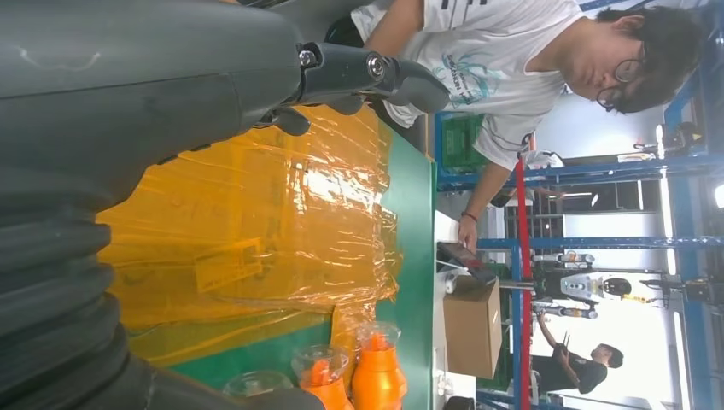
From the viewpoint of this photo, the point at <145, 189> is 25.5 cm away.
